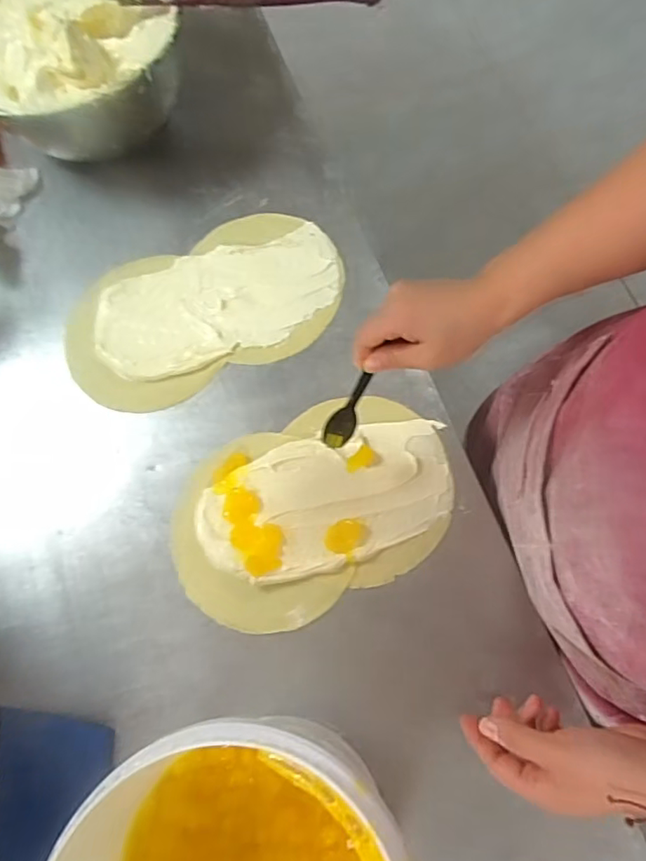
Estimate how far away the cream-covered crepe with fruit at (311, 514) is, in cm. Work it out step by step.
Opposite edges: (174, 565), (444, 426)
Real size ~ 28.5 cm
Size in pixels = sqrt((444 - 174)**2 + (565 - 426)**2) = 304 px
Focal length ~ 560 px
Distance = focal length * real size / size in pixels = 560 * 28.5 / 304 = 52.5 cm
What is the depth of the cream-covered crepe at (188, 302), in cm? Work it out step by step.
Opposite edges: (68, 368), (341, 258)
Real size ~ 31.0 cm
Size in pixels = sqrt((341 - 68)**2 + (368 - 258)**2) = 294 px
Distance = focal length * real size / size in pixels = 560 * 31.0 / 294 = 59.0 cm
